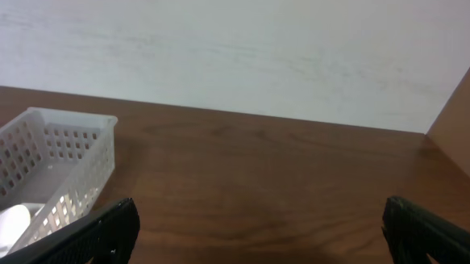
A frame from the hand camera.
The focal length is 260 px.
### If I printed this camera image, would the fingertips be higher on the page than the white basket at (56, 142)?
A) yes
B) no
B

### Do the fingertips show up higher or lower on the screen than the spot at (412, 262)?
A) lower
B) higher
B

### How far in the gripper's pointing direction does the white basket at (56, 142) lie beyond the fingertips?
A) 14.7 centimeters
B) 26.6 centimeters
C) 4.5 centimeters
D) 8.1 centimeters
B

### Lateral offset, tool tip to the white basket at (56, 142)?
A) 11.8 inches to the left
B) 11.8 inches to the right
A

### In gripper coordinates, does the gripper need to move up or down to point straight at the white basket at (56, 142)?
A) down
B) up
A

